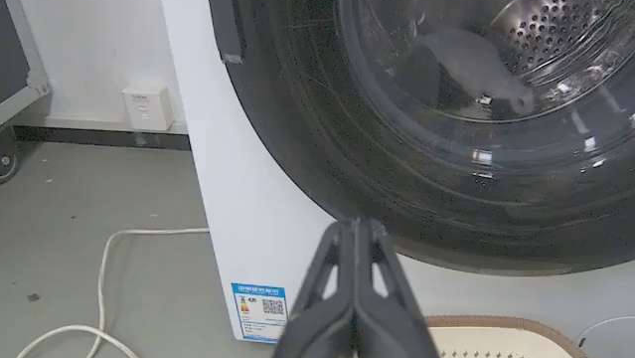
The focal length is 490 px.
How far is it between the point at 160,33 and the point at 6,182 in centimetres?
49.8

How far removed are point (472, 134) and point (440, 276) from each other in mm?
170

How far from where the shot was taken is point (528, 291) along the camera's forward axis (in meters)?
0.526

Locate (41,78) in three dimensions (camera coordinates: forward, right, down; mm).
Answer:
(1174, -631, -230)

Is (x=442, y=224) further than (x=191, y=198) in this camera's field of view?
No

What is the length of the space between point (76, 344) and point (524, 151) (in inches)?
26.80

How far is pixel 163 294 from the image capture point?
0.805 m

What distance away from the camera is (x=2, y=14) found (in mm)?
1053

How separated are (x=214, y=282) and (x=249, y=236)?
293 mm

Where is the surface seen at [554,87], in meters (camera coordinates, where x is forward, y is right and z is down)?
(0.440, 0.221, -0.086)

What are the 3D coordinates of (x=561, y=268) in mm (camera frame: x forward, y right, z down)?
(443, 235, 86)

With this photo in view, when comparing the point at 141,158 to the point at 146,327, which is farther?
the point at 141,158

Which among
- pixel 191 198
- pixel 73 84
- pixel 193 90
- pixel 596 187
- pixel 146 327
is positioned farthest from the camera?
pixel 73 84

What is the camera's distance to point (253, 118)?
441 millimetres

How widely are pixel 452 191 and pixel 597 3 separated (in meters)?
0.201

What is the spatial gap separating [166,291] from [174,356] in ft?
0.457

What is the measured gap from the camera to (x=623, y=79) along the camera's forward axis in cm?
41.6

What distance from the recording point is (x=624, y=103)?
1.377 feet

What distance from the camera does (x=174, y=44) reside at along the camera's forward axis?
17.62 inches

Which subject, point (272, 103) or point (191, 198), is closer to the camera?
point (272, 103)

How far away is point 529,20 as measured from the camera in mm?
415

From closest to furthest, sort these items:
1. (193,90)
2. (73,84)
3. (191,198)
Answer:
1. (193,90)
2. (191,198)
3. (73,84)

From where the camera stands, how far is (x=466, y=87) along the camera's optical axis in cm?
45.7
